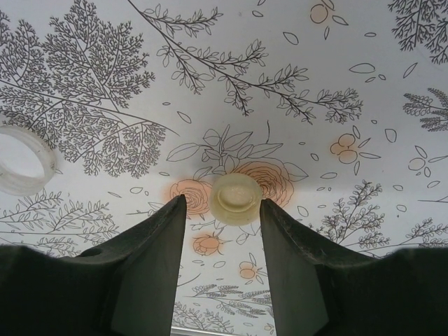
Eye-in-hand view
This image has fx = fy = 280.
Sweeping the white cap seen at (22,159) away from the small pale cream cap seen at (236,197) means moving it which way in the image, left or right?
left
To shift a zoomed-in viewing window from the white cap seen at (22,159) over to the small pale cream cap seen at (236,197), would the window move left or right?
right
